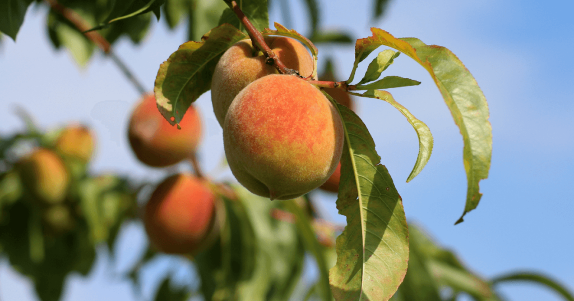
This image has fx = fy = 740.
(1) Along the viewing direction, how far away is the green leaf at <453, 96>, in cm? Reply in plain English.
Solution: Its depth is about 41.5cm.
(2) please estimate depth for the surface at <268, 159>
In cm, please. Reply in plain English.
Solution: The depth is 42.4cm.
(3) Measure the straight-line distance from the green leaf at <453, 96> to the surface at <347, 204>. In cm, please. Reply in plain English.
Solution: Roughly 9.6cm.
